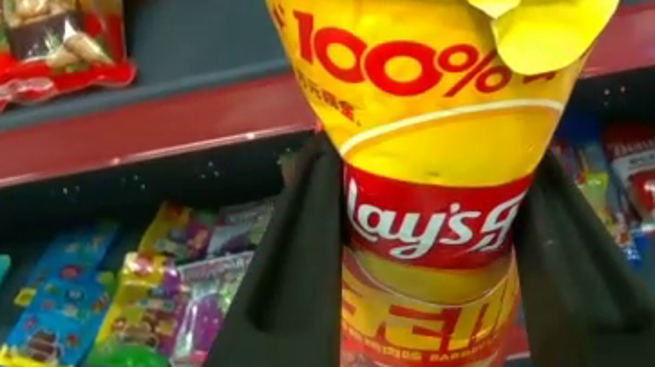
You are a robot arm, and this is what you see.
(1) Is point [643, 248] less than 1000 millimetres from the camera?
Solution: yes
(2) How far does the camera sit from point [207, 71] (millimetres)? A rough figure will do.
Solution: 421 millimetres
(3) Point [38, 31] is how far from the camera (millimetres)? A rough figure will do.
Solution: 445 millimetres
